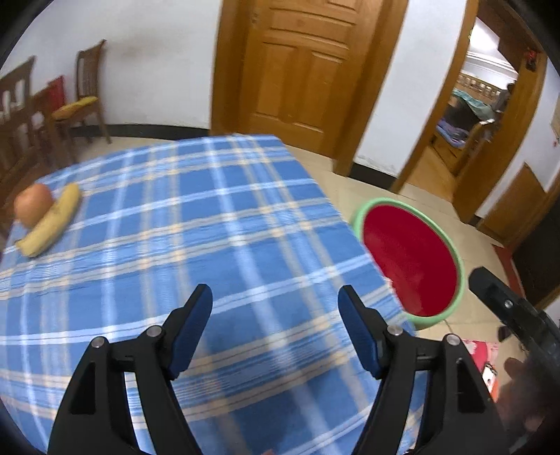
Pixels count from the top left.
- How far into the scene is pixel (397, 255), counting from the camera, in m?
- 0.452 m
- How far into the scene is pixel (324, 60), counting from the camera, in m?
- 1.016 m
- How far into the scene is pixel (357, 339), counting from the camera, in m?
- 0.084 m
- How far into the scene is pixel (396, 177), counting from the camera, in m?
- 1.314 m
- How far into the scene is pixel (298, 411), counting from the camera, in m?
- 0.129 m
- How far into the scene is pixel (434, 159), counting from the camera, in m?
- 2.430 m
